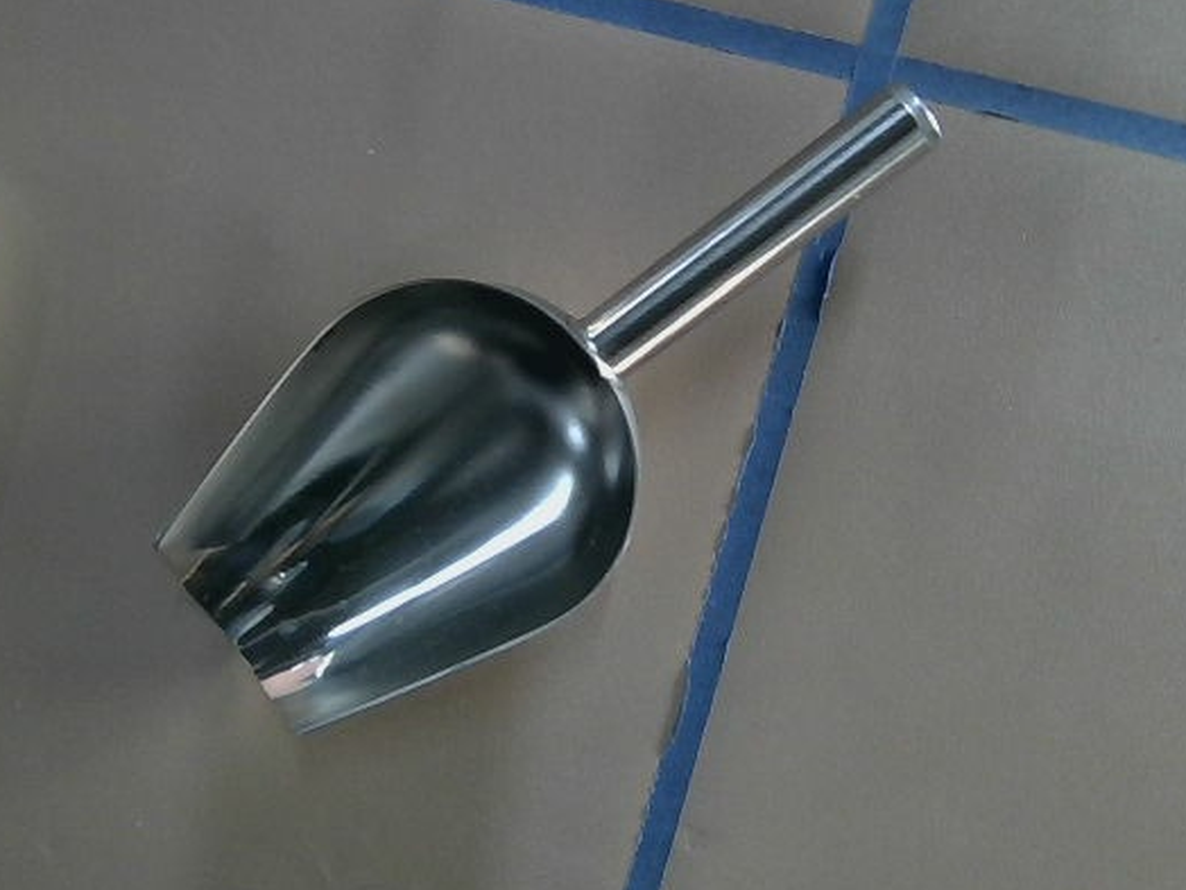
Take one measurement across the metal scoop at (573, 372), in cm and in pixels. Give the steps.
Actual span ≈ 24.0 cm
Edges: (232, 636), (923, 102)
Apparent span = √((923 − 232)² + (636 − 102)²) = 873 px
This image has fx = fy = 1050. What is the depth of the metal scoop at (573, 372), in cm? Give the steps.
Depth = focal length × actual span / apparent span = 1050 × 24.0 / 873 = 28.9 cm
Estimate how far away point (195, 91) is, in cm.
31.1
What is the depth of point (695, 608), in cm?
30.9
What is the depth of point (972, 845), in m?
0.307
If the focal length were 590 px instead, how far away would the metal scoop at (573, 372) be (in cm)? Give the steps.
Depth = focal length × actual span / apparent span = 590 × 24.0 / 873 = 16.2 cm
